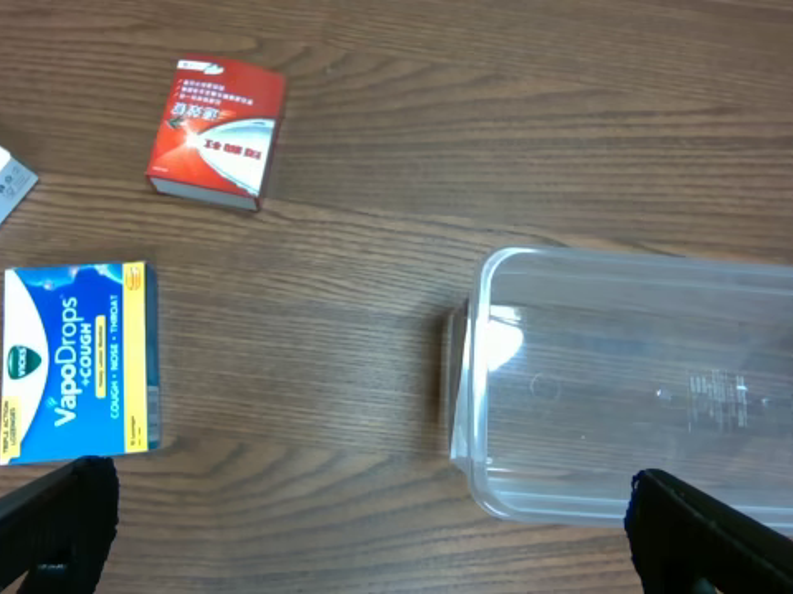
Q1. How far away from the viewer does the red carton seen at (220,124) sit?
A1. About 0.336 m

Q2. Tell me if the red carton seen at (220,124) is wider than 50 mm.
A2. Yes

